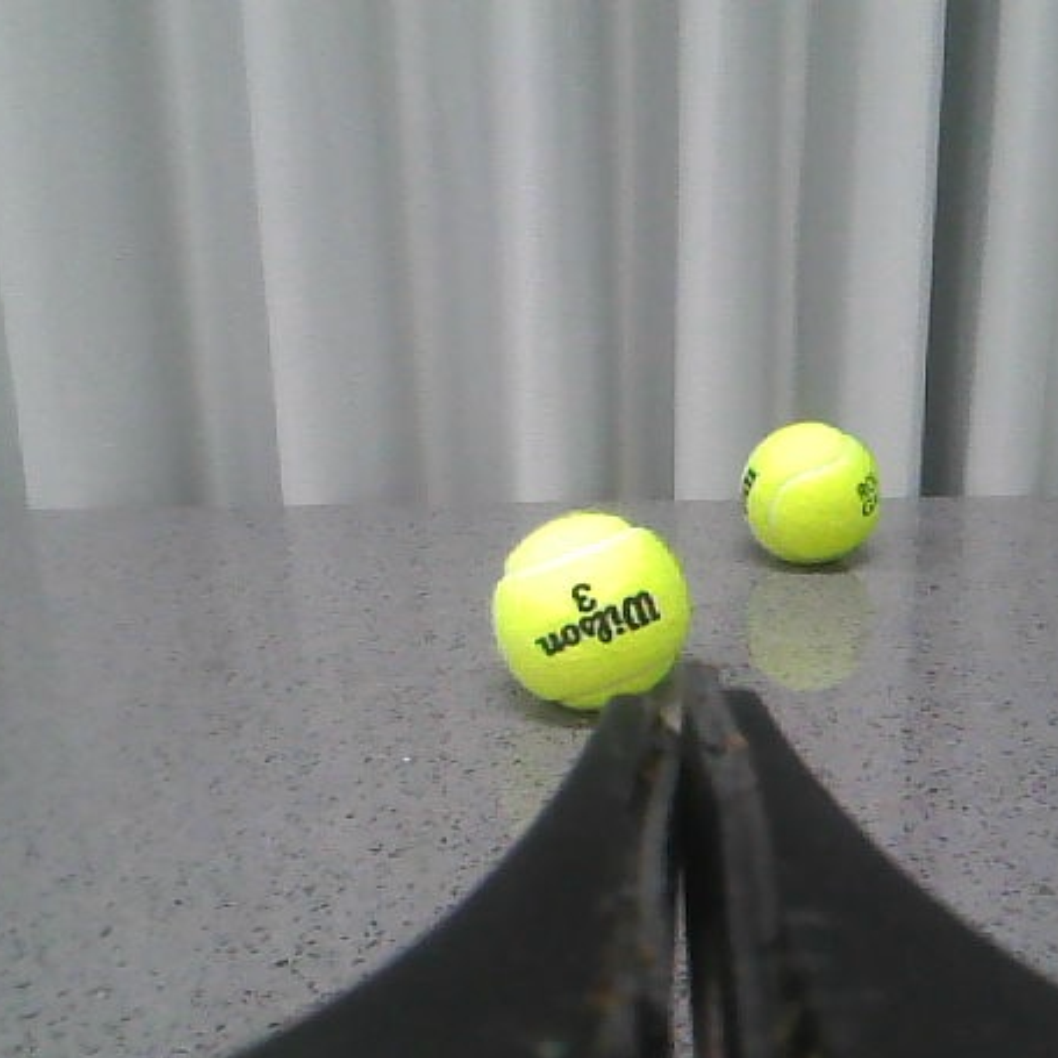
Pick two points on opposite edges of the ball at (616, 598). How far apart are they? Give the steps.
Physical span ~ 6.6 cm
Edge pixels: (499, 642), (682, 574)
Apparent span = sqrt((682 - 499)**2 + (642 - 574)**2) = 195 px
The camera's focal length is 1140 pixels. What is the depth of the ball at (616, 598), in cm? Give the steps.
Depth = focal length * physical span / apparent span = 1140 * 6.6 / 195 = 38.6 cm
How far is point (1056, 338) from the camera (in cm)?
67.5
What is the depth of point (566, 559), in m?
0.379
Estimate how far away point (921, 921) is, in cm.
7.4
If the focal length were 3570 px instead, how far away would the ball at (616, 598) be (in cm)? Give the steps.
Depth = focal length * physical span / apparent span = 3570 * 6.6 / 195 = 120.8 cm
